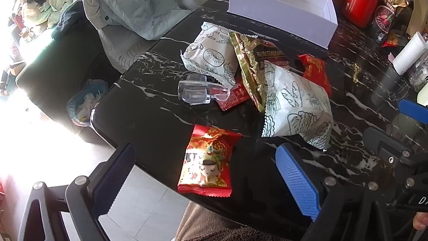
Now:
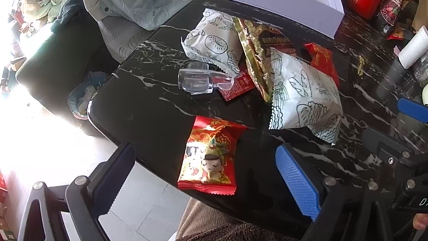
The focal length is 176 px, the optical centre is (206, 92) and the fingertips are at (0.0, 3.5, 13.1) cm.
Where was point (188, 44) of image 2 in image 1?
[187, 57]
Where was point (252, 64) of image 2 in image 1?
[247, 76]
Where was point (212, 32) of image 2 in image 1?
[210, 46]
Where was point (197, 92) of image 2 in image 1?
[196, 102]
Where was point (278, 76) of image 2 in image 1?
[271, 87]
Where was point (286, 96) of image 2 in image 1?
[278, 106]
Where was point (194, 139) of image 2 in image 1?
[193, 146]
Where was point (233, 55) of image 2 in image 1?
[230, 67]
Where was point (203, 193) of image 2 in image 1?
[201, 196]
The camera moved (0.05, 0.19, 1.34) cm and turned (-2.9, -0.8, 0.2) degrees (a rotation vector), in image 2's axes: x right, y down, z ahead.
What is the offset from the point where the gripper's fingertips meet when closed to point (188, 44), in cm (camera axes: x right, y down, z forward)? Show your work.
Same point in image 1: (187, 57)
Lens distortion: small
With the camera's turn undone = (187, 57) rotated by (2.9, 0.8, -0.2) degrees = (189, 48)
Shift in y = 48 - 44 = 4 px, too small to triangulate
Depth by eye ≈ 20.8 cm
Right of the camera = (x - centre x) × depth / focal length = (188 - 206) × 20.8 / 176 = -2.1 cm
Down from the camera = (y - centre y) × depth / focal length = (44 - 92) × 20.8 / 176 = -5.7 cm
From the fingertips = (right, down, depth) - fingertips = (-2.1, -5.7, 20.8) - (0.0, 3.5, 13.1) = (-2.1, -9.2, 7.7) cm
Between the fingers? no
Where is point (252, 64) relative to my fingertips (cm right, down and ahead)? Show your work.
Same point in image 1: (247, 76)
Lens distortion: small
With the camera's turn undone = (247, 76) rotated by (2.9, 0.8, -0.2) degrees = (250, 67)
Shift in y = 67 - 64 = 3 px, too small to triangulate
Depth by eye ≈ 17.3 cm
Right of the camera ≈ 4.7 cm
Down from the camera ≈ -2.8 cm
From the fingertips = (right, down, depth) - fingertips = (4.7, -2.8, 17.3) - (0.0, 3.5, 13.1) = (4.7, -6.3, 4.2) cm
Between the fingers? no
